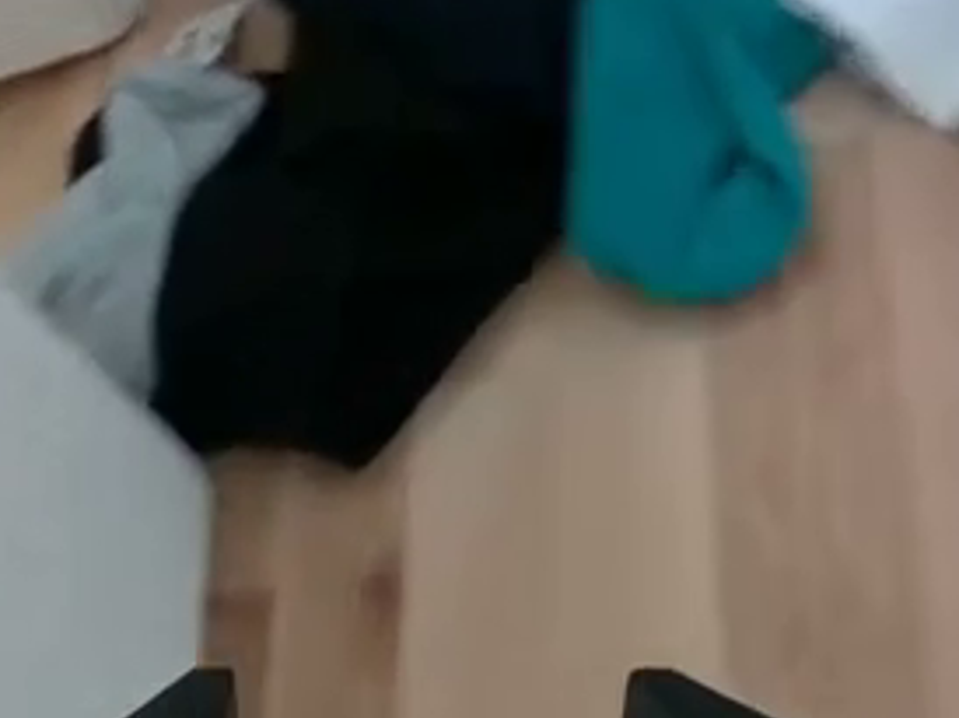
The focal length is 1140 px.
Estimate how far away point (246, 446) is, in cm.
37.0
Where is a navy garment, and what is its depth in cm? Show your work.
Location: (365, 225)
Edges: (238, 441), (447, 89)
Span in pixels = sqrt((447 - 238)**2 + (441 - 89)**2) = 409 px
True span ~ 12.2 cm
Depth = focal length * true span / span in pixels = 1140 * 12.2 / 409 = 34.0 cm
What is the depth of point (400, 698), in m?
0.314
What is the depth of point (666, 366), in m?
0.311
